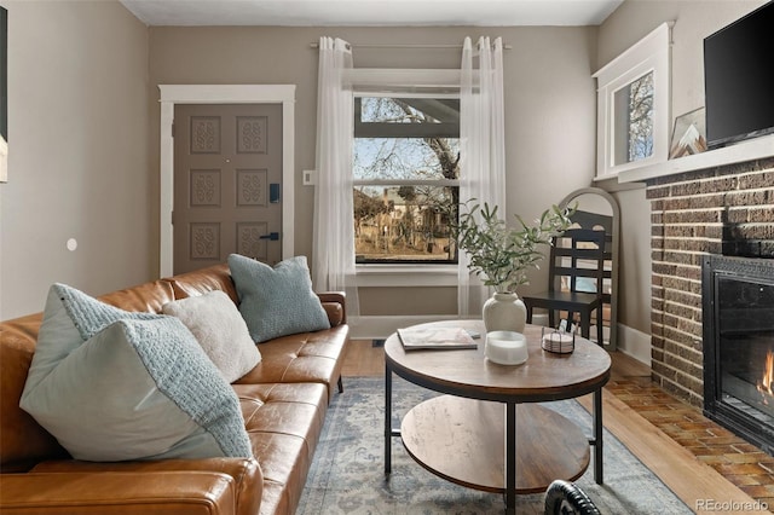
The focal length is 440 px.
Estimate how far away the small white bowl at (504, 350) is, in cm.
156.0
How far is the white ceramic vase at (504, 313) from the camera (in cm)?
184.6
